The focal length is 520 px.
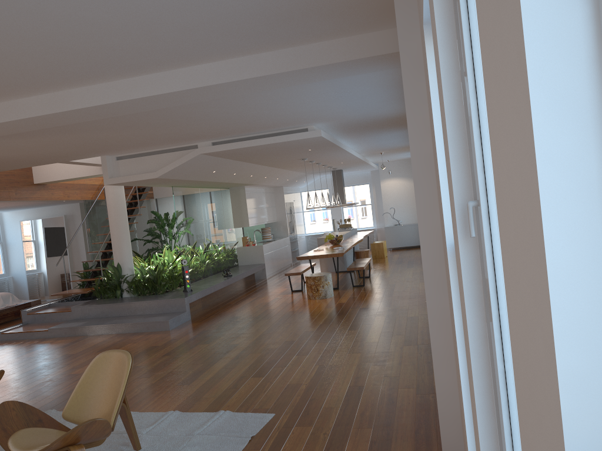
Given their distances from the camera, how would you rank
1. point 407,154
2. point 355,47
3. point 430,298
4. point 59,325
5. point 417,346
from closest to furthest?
point 430,298, point 355,47, point 417,346, point 59,325, point 407,154

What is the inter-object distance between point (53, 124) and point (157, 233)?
7.80 meters

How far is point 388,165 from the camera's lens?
16.2m

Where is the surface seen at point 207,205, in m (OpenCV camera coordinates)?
(-2.02, -0.42, 11.22)

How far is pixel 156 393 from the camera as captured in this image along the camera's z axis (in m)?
4.89

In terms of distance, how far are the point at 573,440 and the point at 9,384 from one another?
6580 mm

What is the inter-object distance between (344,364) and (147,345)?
120 inches

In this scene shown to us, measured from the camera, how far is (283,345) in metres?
6.11

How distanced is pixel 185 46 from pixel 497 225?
3049mm

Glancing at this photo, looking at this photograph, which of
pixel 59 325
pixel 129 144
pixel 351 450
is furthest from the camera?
pixel 59 325

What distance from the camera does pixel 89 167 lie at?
30.3 feet

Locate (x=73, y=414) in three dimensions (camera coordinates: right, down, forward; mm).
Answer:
(-1528, 1275, 3506)

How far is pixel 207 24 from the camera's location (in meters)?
3.30

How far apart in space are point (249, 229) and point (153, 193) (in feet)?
8.82

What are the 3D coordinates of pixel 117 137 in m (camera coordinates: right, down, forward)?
(-2.28, -1.09, 6.47)

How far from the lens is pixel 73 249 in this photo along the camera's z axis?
43.0ft

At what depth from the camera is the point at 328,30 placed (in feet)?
12.0

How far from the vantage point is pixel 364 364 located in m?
5.06

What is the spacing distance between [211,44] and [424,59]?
164cm

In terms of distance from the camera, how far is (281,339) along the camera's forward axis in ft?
21.0

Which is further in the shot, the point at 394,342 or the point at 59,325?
the point at 59,325

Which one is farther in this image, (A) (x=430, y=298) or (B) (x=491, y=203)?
(A) (x=430, y=298)
